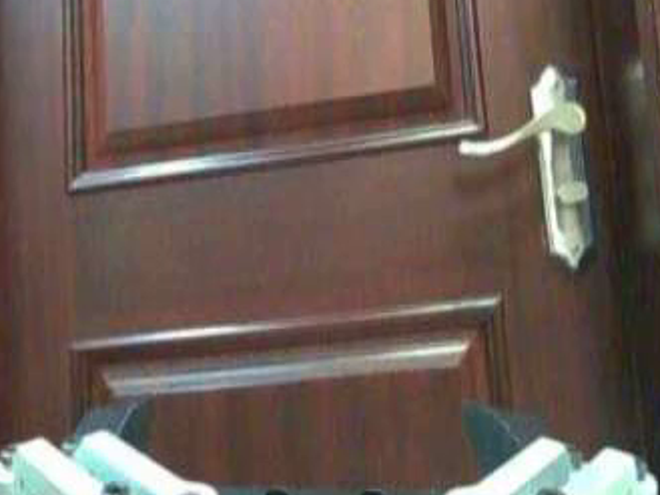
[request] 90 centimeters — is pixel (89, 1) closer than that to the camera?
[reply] Yes
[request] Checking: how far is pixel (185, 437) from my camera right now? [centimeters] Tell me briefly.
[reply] The camera is separated from pixel (185, 437) by 66.3 centimeters.
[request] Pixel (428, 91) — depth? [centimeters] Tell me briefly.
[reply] Relative to the camera, pixel (428, 91) sits at a depth of 66.0 centimeters.
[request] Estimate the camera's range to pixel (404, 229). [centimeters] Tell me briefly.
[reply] The distance from the camera to pixel (404, 229) is 65.5 centimeters.
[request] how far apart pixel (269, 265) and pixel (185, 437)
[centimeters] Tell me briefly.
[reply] Pixel (185, 437) lies at a distance from pixel (269, 265) of about 15.6 centimeters.
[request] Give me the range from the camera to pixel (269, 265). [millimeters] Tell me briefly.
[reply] In camera coordinates, pixel (269, 265) has a depth of 663 millimeters.
